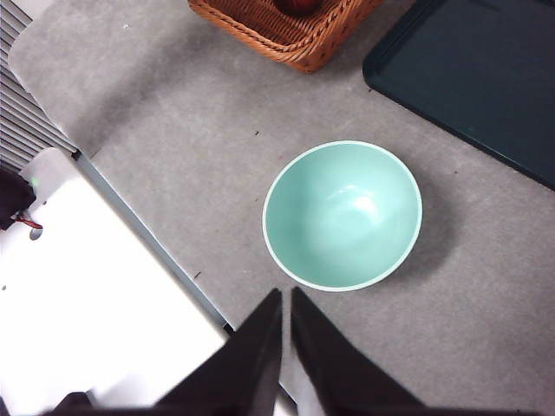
How wide is the bowl from the gripper's point of view (millimetres)? No need to be exact.
=> 125 millimetres or so.
If I drew a straight line from the bowl at x=342, y=214 to the brown wicker basket at x=301, y=42, how long would it be (millimetres)? No need to be exact.
=> About 159 millimetres, straight-line.
